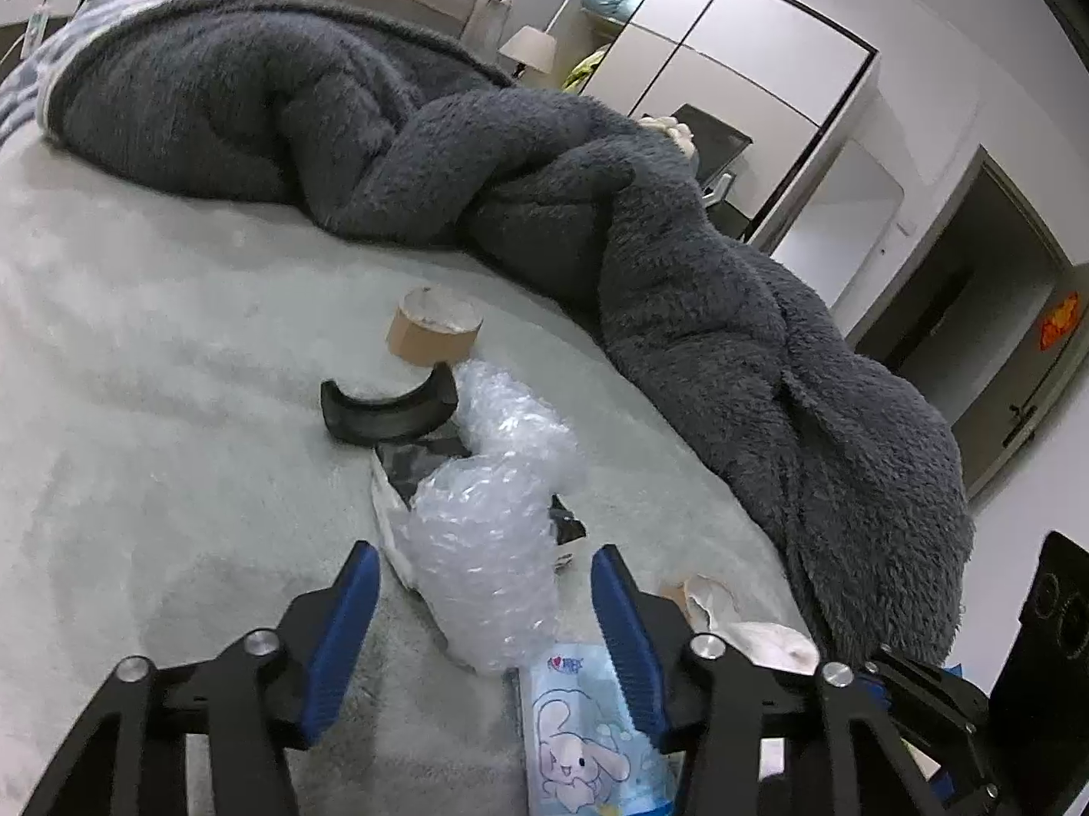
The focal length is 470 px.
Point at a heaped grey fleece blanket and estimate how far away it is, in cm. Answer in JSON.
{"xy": [566, 178], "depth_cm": 29.0}
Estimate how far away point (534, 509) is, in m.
0.120
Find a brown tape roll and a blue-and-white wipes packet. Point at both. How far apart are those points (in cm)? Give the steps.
Brown tape roll: at (433, 325), depth ≈ 22.5 cm
Blue-and-white wipes packet: at (593, 761), depth ≈ 11.2 cm
Gap in the image plane ≈ 16.0 cm
Depth gap = 22.5 - 11.2 = 11.3 cm
Distance = √(gap in the image plane² + depth gap²) = √(16.0² + 11.3²) = 19.6 cm
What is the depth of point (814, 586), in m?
0.229
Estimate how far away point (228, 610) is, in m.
0.113
